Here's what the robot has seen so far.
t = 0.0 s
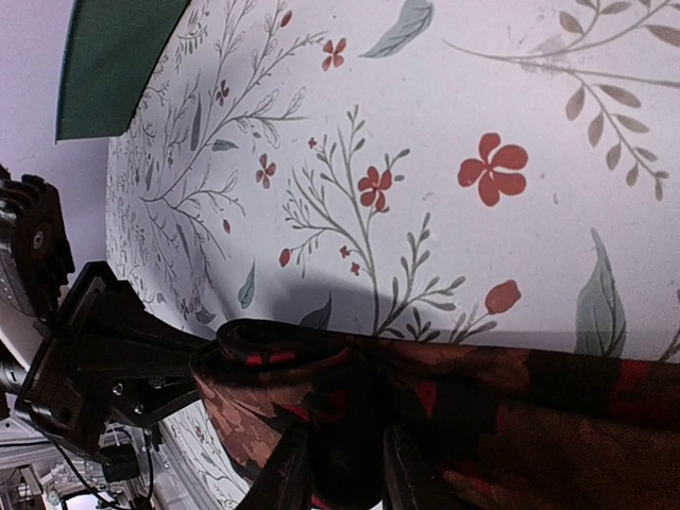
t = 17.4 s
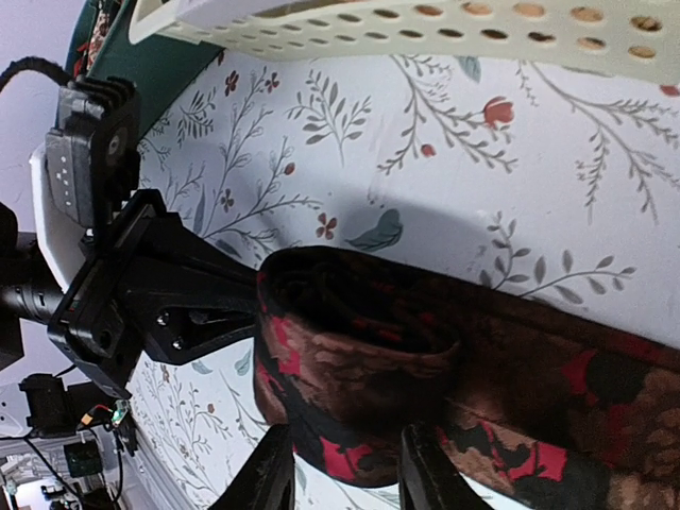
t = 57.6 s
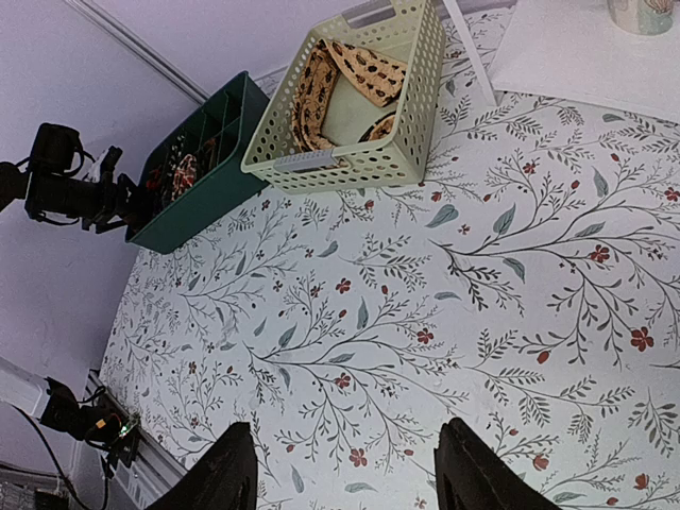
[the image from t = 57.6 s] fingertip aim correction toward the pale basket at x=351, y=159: Right 0.009 meters, up 0.022 meters.
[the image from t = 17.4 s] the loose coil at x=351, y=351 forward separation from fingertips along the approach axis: 0.017 meters.
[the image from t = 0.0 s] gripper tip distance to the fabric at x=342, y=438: 0.008 meters.
